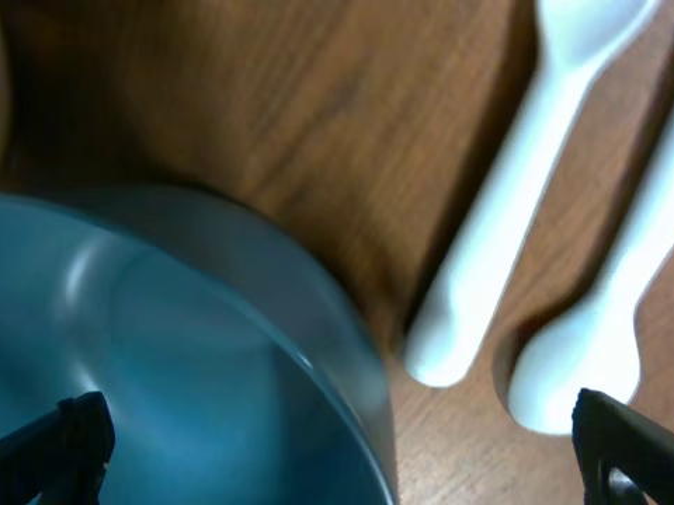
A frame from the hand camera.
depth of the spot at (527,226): 12.4 cm.
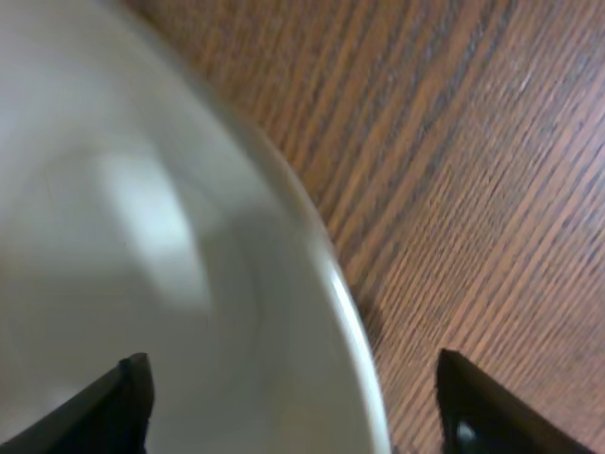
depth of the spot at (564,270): 10.6 cm.
